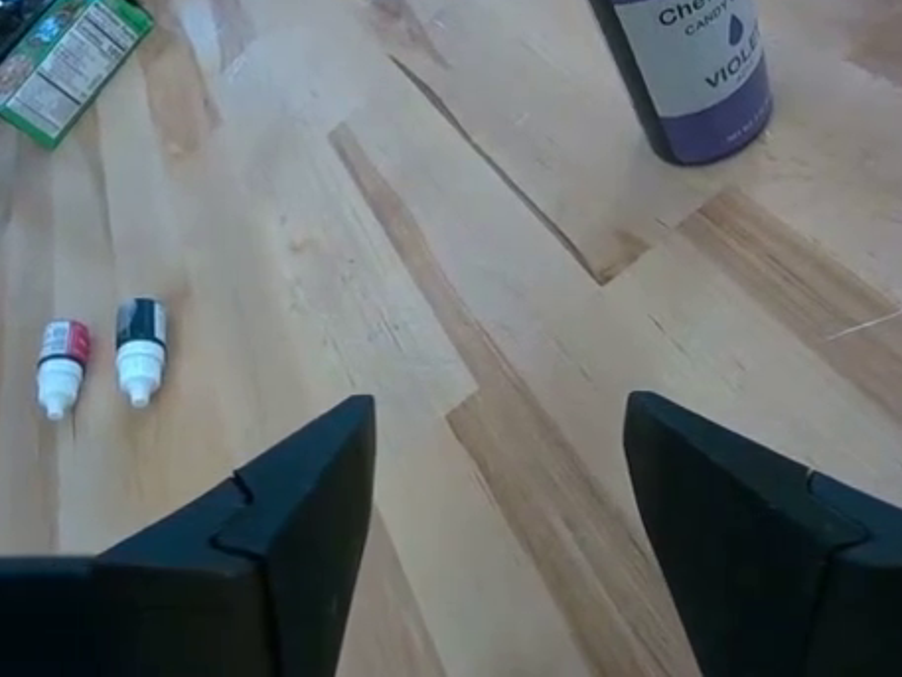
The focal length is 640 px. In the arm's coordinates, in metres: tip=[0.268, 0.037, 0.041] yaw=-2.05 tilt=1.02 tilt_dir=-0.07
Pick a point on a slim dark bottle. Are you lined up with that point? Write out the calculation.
Slim dark bottle: pixel (676, 12)
Where the gripper would land if lowered vertically: (627, 499)
Error right in the picture ~ 0.042 m
Error up in the picture ~ 0.086 m
Picture right, in the arm's axes = (cos(yaw), sin(yaw)) = (cos(-2.05), sin(-2.05)) = (-0.461, -0.887)
Picture up, in the arm's axes = (-sin(yaw), cos(yaw)) = (0.887, -0.461)
Move = error right * picture right + error up * picture up = 0.042 * (-0.461, -0.887) + 0.086 * (0.887, -0.461) = (0.057, -0.077) m
New position = tip + move = (0.268, 0.037) + (0.057, -0.077) = (0.325, -0.040) m
Distance to move = sqrt(0.057**2 + (-0.077)**2) = 0.096 m
Lined up (within 0.02 m)? 0.096 >= 0.02, so no
